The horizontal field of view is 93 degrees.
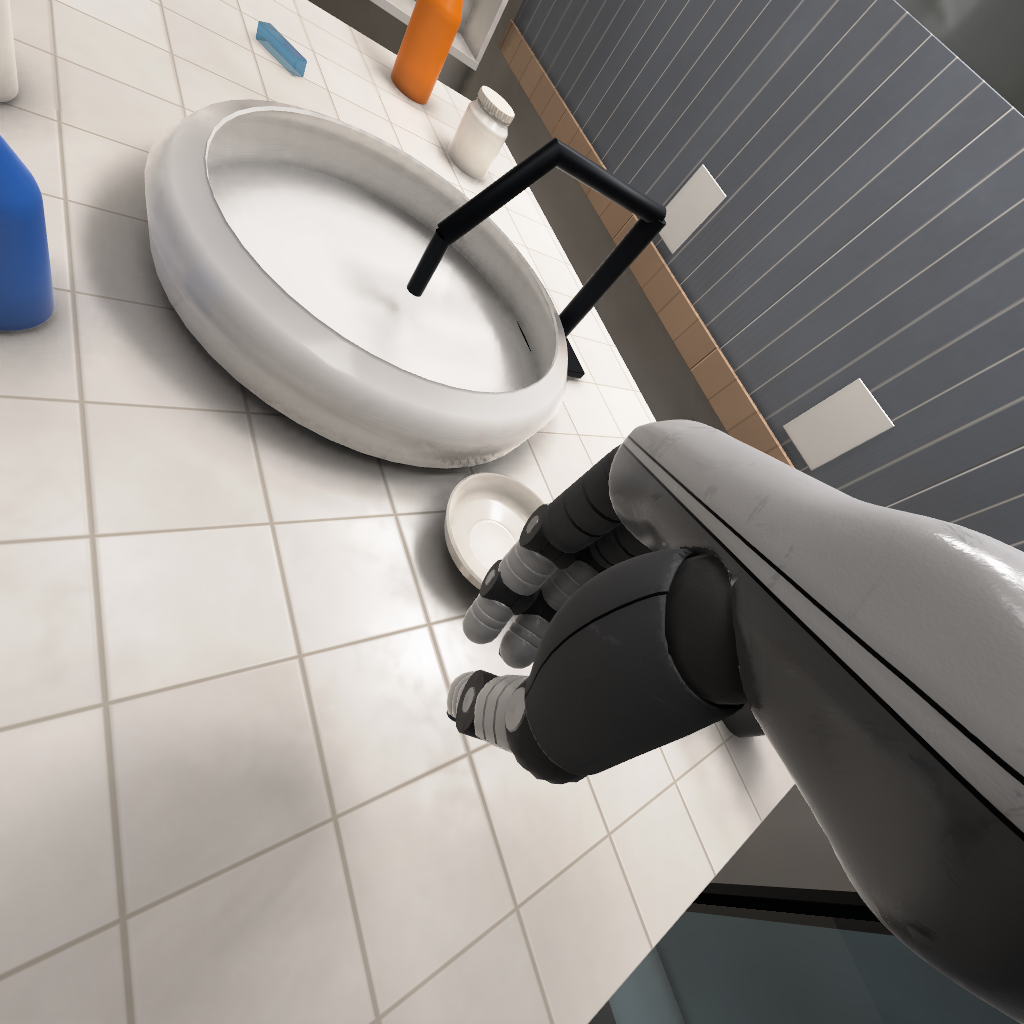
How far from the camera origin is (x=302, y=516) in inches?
14.67

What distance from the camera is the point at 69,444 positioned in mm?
307

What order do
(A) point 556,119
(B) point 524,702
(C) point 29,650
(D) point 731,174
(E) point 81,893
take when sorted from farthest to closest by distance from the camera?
(A) point 556,119 > (D) point 731,174 > (C) point 29,650 > (E) point 81,893 > (B) point 524,702

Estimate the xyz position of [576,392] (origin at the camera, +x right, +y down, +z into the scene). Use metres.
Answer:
(0.093, -0.173, 0.702)

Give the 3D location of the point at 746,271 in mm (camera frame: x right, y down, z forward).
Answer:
(461, -473, 952)

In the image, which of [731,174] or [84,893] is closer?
[84,893]

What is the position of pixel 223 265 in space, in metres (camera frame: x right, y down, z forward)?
(-0.204, -0.175, 0.343)

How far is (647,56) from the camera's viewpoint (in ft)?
3.555

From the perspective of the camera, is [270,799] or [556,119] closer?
[270,799]

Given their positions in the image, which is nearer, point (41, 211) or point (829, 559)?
point (829, 559)

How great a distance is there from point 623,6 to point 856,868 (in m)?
1.625

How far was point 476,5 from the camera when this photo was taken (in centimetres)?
139.4

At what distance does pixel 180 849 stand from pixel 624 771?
0.330 meters

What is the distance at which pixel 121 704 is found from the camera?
0.262m

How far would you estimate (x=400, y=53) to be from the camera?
0.823m

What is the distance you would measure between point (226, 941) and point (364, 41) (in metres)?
1.242

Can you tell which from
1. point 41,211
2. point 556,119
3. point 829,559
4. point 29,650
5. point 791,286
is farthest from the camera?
point 556,119

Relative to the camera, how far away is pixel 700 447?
0.129 metres

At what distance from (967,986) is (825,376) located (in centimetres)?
99.1

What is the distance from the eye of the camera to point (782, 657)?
7.8cm

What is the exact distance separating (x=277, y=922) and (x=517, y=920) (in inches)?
6.06

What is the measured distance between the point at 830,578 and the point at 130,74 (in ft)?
2.499

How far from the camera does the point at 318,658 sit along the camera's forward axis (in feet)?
1.083
